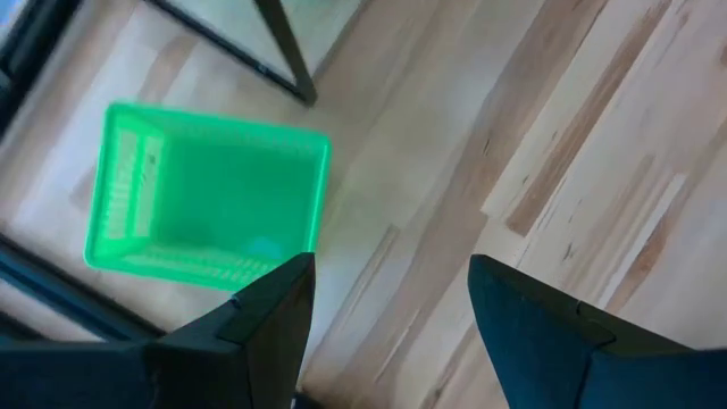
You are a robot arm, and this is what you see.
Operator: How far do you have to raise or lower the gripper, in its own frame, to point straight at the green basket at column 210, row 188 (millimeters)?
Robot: Move the gripper 31 millimeters down.
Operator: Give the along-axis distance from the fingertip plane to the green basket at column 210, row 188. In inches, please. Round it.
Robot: Around 7 inches forward.
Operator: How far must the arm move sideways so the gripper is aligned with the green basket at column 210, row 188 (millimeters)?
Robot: It's 137 millimeters left.
